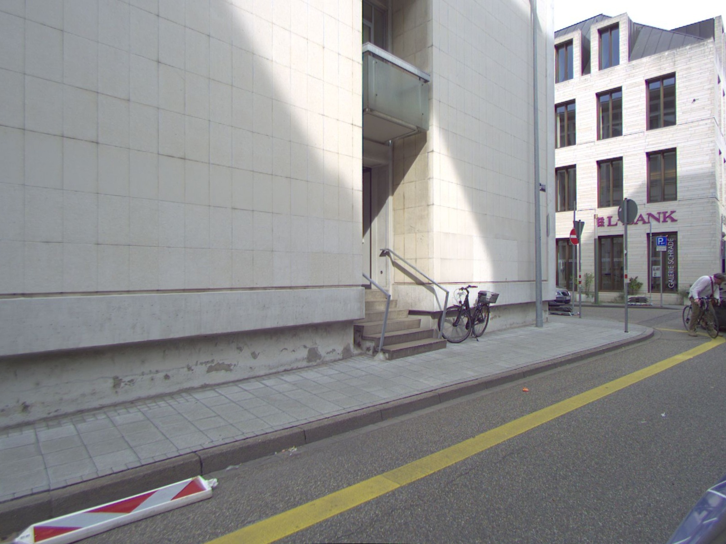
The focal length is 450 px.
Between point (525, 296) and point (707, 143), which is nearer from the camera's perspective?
point (525, 296)

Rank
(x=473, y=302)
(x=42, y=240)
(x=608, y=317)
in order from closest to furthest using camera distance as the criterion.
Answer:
(x=42, y=240), (x=473, y=302), (x=608, y=317)

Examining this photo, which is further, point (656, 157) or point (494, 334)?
point (656, 157)

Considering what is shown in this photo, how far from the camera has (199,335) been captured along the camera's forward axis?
5490mm

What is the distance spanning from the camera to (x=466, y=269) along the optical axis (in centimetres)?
956

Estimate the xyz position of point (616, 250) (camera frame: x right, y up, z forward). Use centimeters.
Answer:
(1642, 133, 2919)

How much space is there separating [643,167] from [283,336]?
23965 mm

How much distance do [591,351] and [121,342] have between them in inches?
307

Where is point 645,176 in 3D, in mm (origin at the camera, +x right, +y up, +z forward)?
(14655, 4765, 23367)

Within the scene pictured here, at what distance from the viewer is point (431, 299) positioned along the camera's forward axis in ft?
29.0

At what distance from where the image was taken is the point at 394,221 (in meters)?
9.51

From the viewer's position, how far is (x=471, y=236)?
31.9 ft

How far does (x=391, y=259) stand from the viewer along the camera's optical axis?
9.52 meters

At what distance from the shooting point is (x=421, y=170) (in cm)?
900

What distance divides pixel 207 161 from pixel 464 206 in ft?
18.7

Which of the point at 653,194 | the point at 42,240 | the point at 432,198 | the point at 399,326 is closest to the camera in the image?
the point at 42,240

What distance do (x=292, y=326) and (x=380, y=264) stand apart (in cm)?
360

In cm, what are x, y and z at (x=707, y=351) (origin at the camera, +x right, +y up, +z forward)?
(643, -143, 845)

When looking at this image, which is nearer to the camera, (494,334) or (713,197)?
(494,334)

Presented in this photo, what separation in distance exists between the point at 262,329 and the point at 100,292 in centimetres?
209

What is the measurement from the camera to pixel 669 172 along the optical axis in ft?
89.2

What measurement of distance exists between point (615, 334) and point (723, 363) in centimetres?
297

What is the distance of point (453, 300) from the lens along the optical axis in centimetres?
918
